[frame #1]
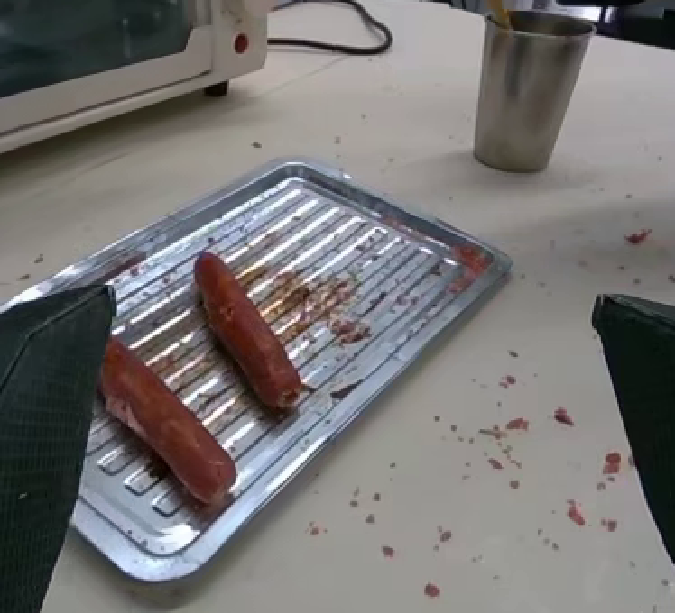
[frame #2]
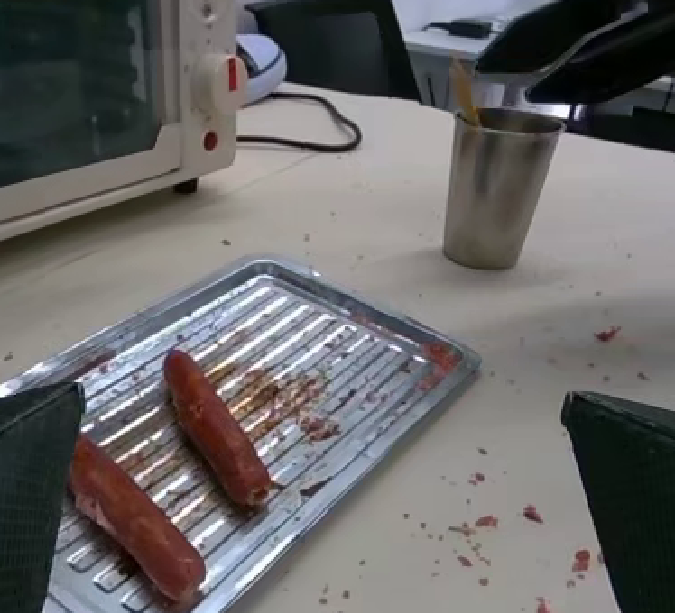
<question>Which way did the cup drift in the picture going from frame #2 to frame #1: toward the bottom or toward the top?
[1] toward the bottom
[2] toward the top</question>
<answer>[2]</answer>
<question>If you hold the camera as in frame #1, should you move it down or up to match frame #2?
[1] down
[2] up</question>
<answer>[2]</answer>
